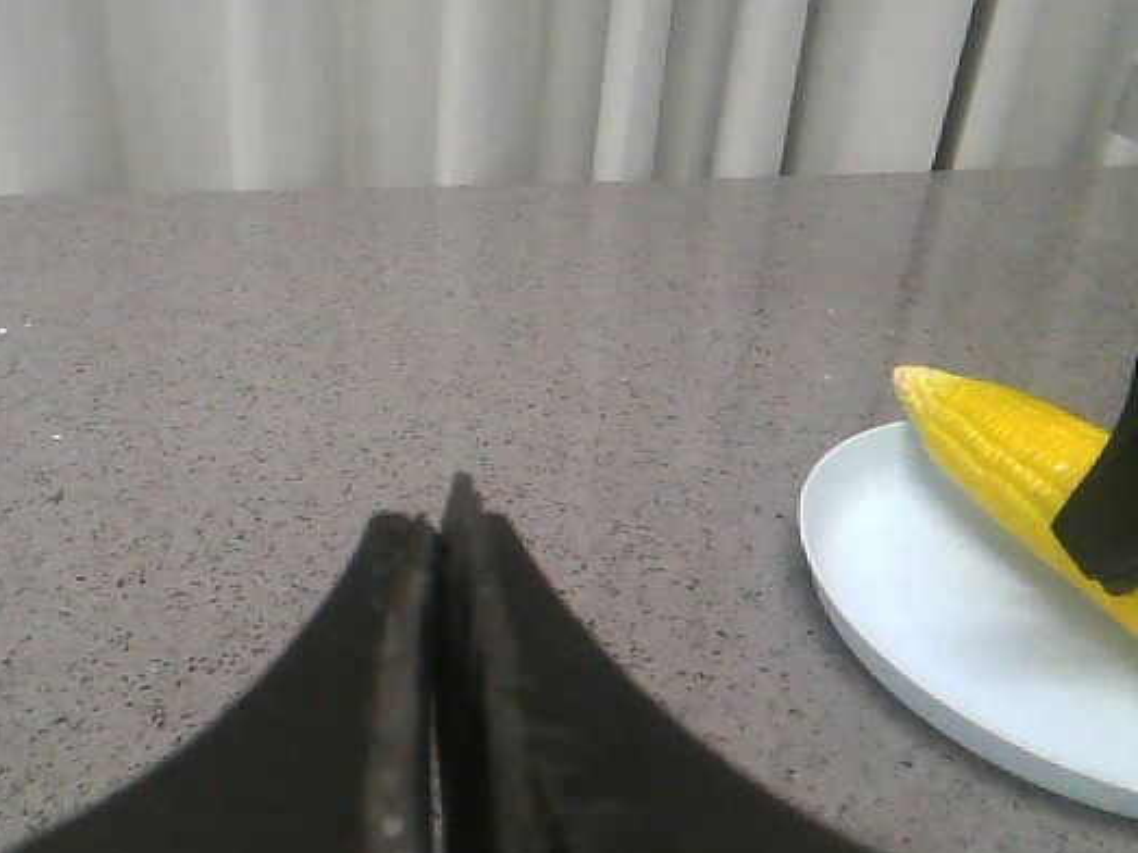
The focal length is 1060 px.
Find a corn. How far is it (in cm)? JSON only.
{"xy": [1019, 451], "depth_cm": 36.1}
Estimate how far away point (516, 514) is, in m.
0.40
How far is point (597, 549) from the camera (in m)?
0.38
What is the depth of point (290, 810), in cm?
6.2
